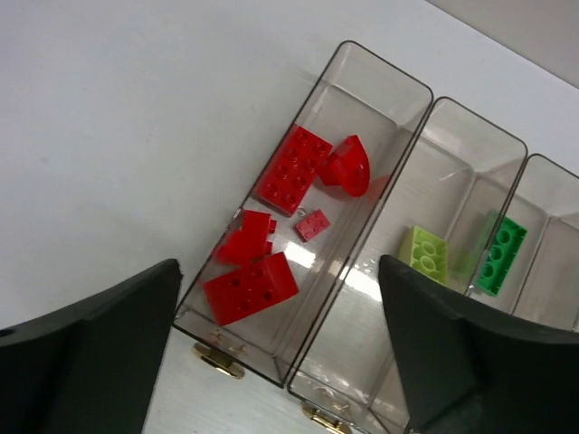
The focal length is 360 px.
Q1. Ranking the spot at pixel [437, 399] and the spot at pixel [3, 122] by distance from the camera, which comes out farther? Format: JSON
A1. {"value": "spot at pixel [3, 122]"}

Q2. What's the camera depth reading for the green brick at [502, 253] (centimeters)? Format: JSON
A2. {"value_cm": 29.1}

Q3. If I'm looking through this camera, how far away is the spot at pixel [314, 286] (centimeters)? Format: JSON
A3. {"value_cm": 28.2}

Q4. Depth to the lime brick at [424, 249], please. (in centimeters) Format: JSON
A4. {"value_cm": 28.5}

Q5. Compare the spot at pixel [90, 389] with the spot at pixel [505, 252]: which one is closer to the camera? Format: JSON
A5. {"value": "spot at pixel [90, 389]"}

Q6. The spot at pixel [208, 189] is how far from the camera (centimeters)? Format: JSON
A6. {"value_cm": 28.3}

